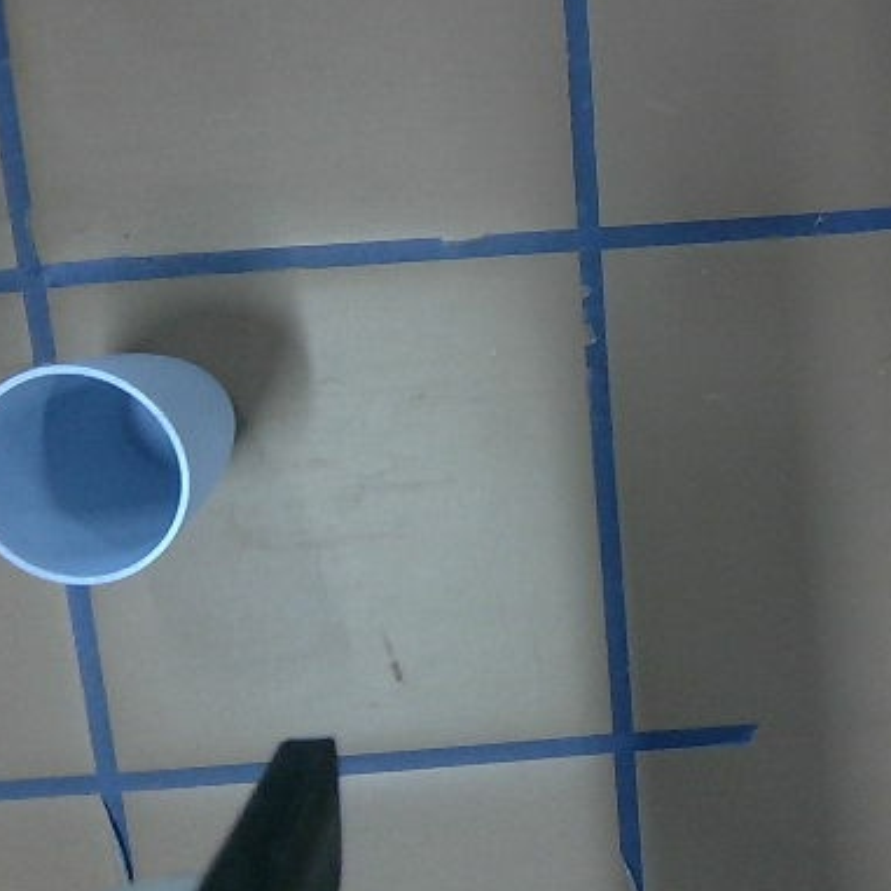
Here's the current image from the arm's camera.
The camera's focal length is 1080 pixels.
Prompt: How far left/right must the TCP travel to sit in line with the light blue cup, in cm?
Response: left by 22.0

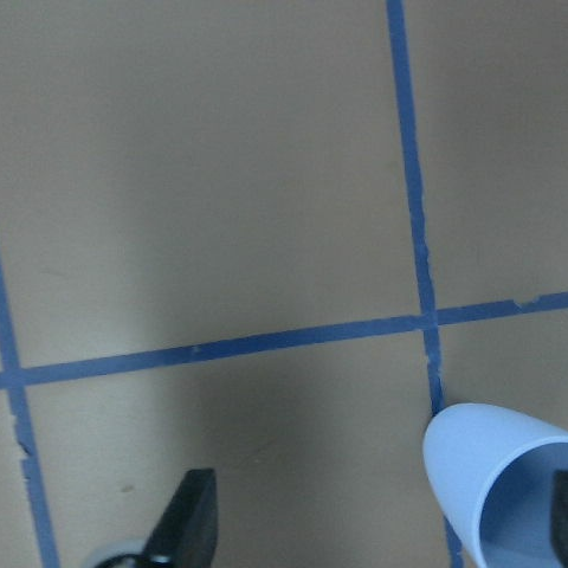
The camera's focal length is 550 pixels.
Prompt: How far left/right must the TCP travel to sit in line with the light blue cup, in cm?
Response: right by 5.5

